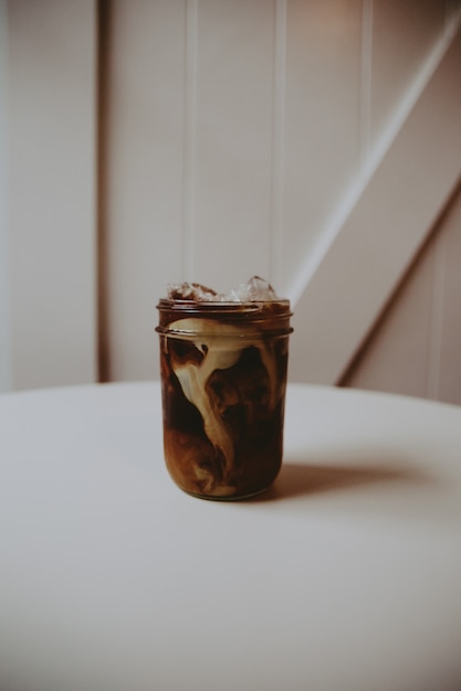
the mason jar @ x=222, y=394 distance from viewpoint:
0.356 m
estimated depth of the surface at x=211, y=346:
0.354 m
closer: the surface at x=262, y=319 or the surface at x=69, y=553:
The surface at x=69, y=553
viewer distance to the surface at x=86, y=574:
0.292 m
